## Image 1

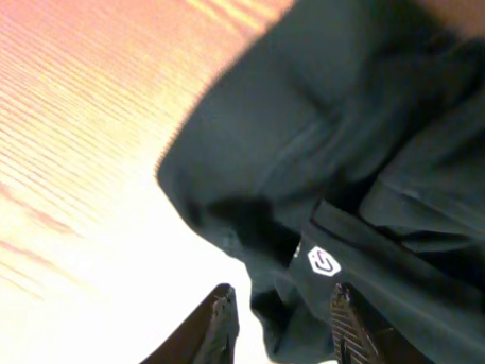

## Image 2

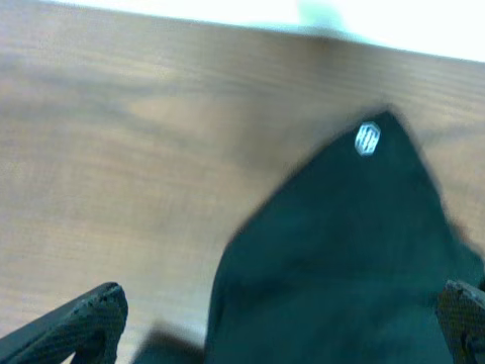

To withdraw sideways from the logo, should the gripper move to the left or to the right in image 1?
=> left
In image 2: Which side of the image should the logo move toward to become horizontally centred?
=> left
